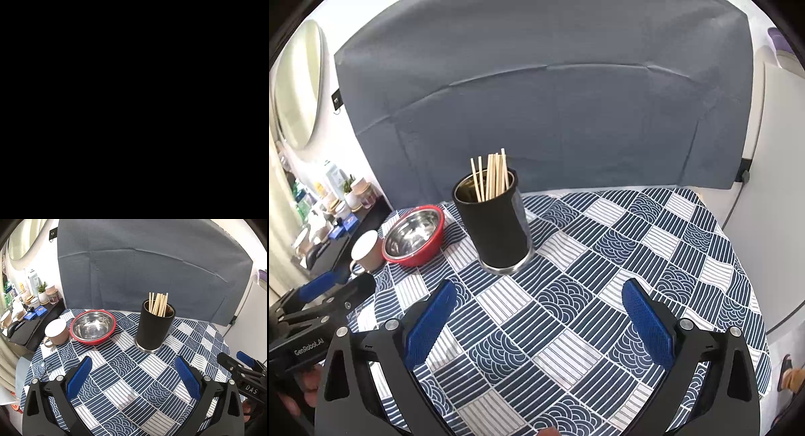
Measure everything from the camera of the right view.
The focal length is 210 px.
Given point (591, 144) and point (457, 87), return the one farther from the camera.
Point (591, 144).
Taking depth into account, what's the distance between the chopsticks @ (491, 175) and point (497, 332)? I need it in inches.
Around 10.2 inches, point to point.
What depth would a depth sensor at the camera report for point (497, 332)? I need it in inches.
Estimated at 11.6 inches.
